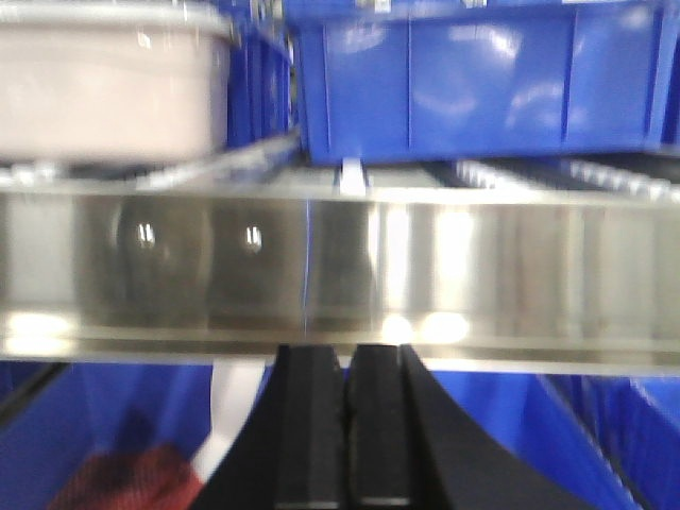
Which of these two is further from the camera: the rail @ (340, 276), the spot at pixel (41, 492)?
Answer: the spot at pixel (41, 492)
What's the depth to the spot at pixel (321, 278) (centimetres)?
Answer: ~27.3 centimetres
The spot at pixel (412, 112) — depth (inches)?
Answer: ~24.5 inches
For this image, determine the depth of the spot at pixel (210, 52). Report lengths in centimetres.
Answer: ~52.8 centimetres
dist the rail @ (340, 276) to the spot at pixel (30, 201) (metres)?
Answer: ~0.161 metres
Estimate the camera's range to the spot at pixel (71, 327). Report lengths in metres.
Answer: ~0.282 metres
